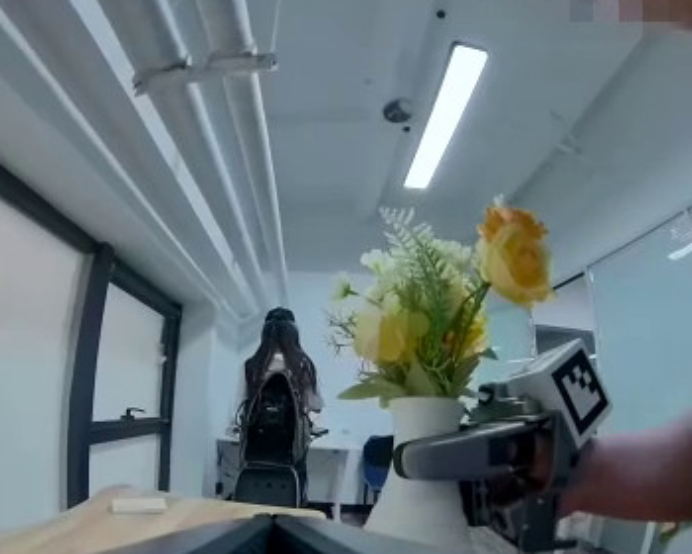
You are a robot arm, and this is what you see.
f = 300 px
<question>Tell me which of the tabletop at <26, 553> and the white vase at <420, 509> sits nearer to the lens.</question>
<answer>The white vase.</answer>
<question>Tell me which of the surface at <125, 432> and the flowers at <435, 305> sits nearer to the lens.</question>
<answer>The flowers at <435, 305>.</answer>
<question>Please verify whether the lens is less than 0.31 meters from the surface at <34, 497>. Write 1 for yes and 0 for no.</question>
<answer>0</answer>
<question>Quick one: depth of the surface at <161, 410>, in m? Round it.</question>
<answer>Roughly 1.57 meters.</answer>
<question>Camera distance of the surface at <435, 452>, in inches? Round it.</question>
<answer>Roughly 7 inches.</answer>
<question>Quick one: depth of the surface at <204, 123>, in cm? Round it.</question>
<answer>Roughly 95 centimeters.</answer>
